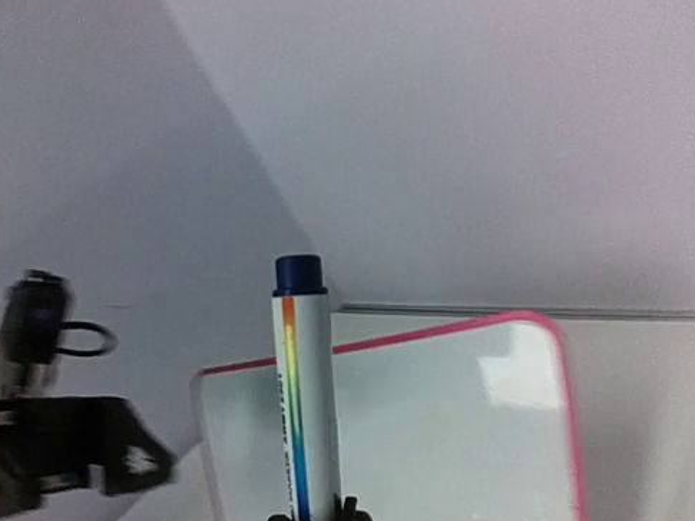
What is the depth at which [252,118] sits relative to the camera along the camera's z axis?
2.755 ft

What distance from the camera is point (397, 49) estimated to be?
585mm

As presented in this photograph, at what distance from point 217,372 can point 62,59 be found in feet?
2.313

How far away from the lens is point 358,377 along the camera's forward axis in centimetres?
32.0

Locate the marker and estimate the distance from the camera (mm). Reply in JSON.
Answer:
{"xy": [305, 401], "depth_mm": 88}

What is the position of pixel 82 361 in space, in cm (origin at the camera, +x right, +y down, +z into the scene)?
(-44.9, 16.9, 74.2)

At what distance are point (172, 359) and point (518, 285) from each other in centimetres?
61.1

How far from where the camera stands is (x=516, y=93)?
0.524 metres

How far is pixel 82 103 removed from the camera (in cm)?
76.8

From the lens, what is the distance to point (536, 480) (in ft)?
0.824

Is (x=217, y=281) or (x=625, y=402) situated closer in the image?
(x=625, y=402)

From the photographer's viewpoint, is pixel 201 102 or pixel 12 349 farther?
pixel 201 102

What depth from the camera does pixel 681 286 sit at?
517mm

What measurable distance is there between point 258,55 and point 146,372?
0.581 metres

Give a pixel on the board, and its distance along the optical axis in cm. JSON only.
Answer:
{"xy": [442, 471], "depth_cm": 28.5}

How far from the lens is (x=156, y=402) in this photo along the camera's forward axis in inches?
32.50

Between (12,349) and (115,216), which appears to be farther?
(115,216)

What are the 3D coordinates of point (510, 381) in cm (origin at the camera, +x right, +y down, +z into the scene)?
(9.3, 6.7, 26.3)

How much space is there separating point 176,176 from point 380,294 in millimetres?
446
